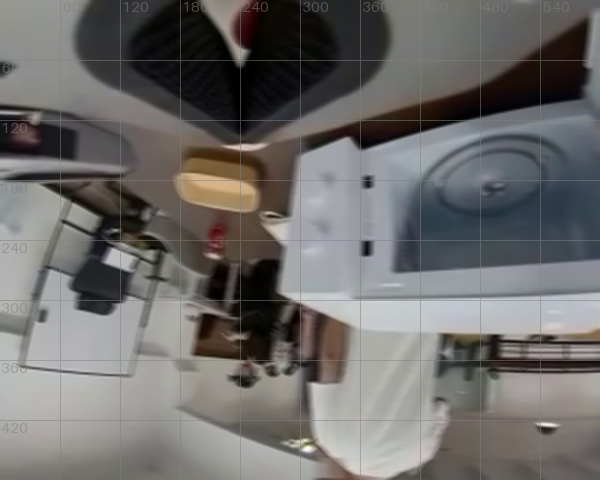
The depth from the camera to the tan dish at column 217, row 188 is 55.7 centimetres.
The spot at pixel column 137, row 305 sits 234.9 centimetres from the camera.
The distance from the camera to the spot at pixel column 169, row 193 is 61.1 centimetres.
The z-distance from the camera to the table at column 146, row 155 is 48.0 centimetres.
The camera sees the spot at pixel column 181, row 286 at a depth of 269.0 centimetres.
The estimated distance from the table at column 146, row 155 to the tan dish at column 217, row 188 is 16.8 centimetres.
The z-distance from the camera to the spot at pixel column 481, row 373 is 377.4 centimetres.
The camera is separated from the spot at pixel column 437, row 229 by 50.7 centimetres.
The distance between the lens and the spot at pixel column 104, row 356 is 191.8 centimetres.
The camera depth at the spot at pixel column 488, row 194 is 39.2 centimetres.
